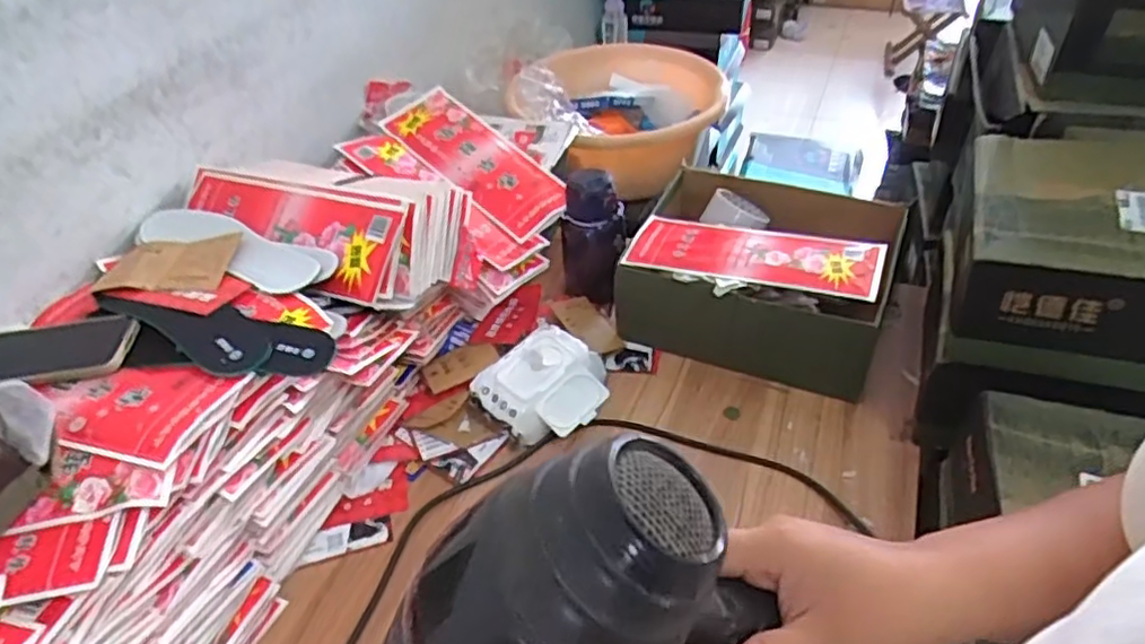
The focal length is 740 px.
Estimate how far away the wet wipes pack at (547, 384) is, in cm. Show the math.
Edge pixels: (494, 418), (587, 345)
Physical size: about 14.5 cm
Size in pixels = sqrt((587 - 494)^2 + (418 - 345)^2) = 118 px
Distance = focal length * physical size / size in pixels = 740 * 14.5 / 118 = 90.9 cm
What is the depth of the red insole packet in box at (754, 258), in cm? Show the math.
Edge pixels: (634, 237), (882, 275)
Physical size: about 30.8 cm
Size in pixels = sqrt((882 - 634)^2 + (275 - 237)^2) = 251 px
Distance = focal length * physical size / size in pixels = 740 * 30.8 / 251 = 90.8 cm
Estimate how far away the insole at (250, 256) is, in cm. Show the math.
Edge pixels: (147, 216), (314, 280)
Physical size: about 20.1 cm
Size in pixels = sqrt((314 - 147)^2 + (280 - 216)^2) = 179 px
Distance = focal length * physical size / size in pixels = 740 * 20.1 / 179 = 83.1 cm
